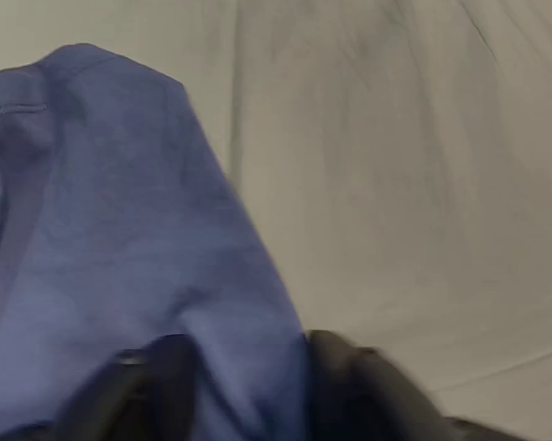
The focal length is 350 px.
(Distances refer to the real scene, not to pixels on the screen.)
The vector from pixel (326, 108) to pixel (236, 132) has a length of 4.0 centimetres.
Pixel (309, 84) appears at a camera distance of 14.8 centimetres.
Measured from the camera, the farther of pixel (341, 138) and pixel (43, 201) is pixel (341, 138).
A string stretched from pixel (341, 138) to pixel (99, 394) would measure 12.2 centimetres.
